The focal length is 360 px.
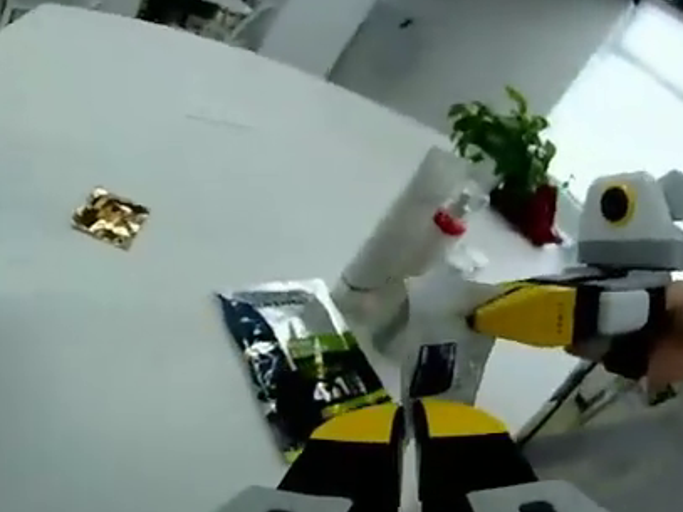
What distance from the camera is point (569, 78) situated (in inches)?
78.08

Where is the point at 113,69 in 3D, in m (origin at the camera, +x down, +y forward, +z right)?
(-0.313, 0.467, -0.417)

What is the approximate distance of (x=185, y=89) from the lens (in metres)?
0.55

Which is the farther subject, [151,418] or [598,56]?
[598,56]

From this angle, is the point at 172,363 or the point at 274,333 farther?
the point at 274,333

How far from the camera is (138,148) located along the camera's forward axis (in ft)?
1.21

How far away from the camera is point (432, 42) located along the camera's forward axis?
2786 millimetres

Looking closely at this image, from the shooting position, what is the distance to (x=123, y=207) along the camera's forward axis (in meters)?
0.30

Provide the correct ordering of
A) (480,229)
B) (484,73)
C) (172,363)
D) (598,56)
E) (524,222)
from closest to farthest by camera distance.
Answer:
(172,363), (480,229), (524,222), (598,56), (484,73)

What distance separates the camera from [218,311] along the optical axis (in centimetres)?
28.1

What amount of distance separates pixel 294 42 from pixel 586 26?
2401 millimetres

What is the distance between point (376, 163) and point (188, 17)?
2.71m

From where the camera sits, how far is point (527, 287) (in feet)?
0.47

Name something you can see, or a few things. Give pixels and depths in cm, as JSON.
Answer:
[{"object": "potted plant", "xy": [514, 158], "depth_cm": 91.5}, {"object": "gold wrapper", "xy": [111, 220], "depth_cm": 27.8}]

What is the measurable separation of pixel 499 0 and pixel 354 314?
3276 millimetres

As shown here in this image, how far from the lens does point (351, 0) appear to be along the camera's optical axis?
244.5cm

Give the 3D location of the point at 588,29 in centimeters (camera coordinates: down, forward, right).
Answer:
(-174.1, 180.6, 182.9)

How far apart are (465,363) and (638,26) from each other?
305.2cm
